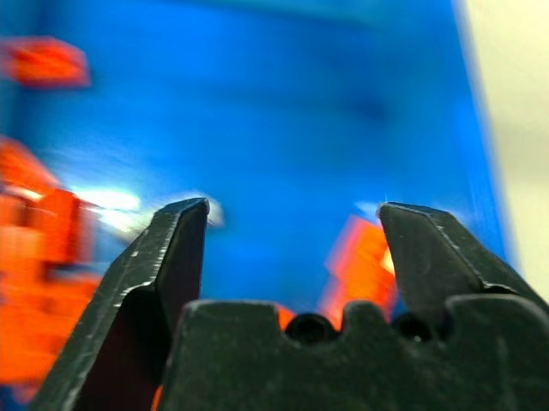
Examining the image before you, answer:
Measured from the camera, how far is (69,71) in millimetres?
167

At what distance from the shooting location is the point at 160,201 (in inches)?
6.38

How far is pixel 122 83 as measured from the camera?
0.176 metres

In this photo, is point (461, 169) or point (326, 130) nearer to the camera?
point (461, 169)

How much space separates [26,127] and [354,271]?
0.171 m

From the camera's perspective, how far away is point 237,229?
166mm

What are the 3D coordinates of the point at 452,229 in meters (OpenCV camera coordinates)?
(0.039, 0.005, 0.072)

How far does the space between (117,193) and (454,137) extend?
158mm

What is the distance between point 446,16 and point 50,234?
8.26 inches

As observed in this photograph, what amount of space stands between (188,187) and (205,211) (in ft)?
0.207

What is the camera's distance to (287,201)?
0.580 ft

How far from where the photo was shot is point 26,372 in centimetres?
11.5

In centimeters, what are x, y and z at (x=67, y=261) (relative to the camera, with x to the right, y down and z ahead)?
(-8.5, 2.4, 14.1)

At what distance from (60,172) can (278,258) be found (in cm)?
10.9

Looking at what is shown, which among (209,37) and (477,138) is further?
(209,37)

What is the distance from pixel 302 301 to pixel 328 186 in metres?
0.063

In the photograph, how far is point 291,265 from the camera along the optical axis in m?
0.166

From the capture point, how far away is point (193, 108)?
18.2 centimetres

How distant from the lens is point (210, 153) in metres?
0.176

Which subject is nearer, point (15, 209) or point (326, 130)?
point (15, 209)

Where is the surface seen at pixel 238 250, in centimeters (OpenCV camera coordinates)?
(-1.5, 2.2, 16.3)
